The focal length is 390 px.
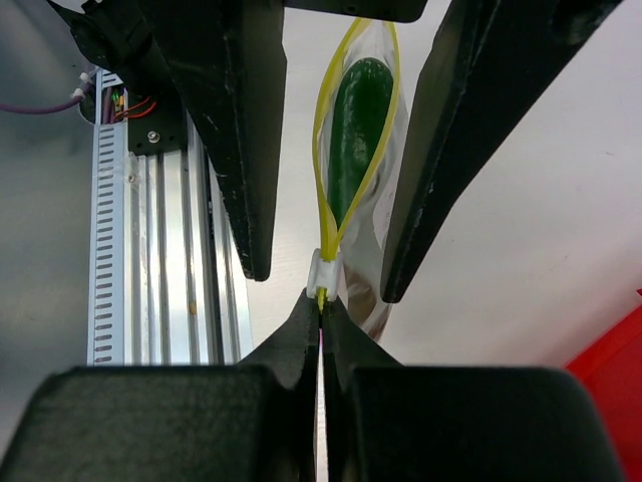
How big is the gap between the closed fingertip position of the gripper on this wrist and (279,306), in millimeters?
250

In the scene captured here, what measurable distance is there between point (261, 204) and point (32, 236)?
0.474 meters

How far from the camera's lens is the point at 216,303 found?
403 millimetres

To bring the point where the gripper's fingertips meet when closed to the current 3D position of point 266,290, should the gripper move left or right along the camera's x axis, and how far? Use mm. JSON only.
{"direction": "left", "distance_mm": 58}

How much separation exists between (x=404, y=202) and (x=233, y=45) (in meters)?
0.052

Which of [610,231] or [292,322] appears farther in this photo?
[610,231]

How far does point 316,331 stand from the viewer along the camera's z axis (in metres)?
0.100

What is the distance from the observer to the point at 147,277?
16.39 inches

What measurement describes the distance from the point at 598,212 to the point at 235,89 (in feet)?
1.383

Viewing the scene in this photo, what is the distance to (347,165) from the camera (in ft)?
0.449

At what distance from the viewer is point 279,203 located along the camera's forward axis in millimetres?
425

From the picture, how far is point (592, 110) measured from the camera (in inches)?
16.30

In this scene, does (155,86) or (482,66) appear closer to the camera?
(482,66)

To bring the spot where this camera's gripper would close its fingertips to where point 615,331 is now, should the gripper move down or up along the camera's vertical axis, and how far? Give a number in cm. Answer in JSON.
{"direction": "down", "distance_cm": 4.3}

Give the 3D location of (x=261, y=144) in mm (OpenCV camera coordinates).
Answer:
(-15, -24, 92)

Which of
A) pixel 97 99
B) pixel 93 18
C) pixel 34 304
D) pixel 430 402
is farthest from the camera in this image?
pixel 97 99

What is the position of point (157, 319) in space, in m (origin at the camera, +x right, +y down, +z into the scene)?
(-0.171, 0.076, 0.401)

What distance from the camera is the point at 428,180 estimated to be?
8.2 cm

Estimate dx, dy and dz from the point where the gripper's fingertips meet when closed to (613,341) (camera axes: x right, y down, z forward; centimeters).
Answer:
(20.9, 5.0, 12.9)

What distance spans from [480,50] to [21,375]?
50.5 cm

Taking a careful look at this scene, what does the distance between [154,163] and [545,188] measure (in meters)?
0.428

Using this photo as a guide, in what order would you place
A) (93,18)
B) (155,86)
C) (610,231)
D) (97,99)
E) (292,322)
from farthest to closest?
(97,99) → (155,86) → (610,231) → (93,18) → (292,322)

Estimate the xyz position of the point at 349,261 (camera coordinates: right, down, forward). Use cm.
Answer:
(1.0, 0.7, 16.3)

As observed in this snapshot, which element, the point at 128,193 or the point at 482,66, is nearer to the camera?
the point at 482,66

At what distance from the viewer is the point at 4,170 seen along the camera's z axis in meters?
0.480

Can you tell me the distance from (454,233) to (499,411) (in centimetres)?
38.0

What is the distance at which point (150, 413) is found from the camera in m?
0.032
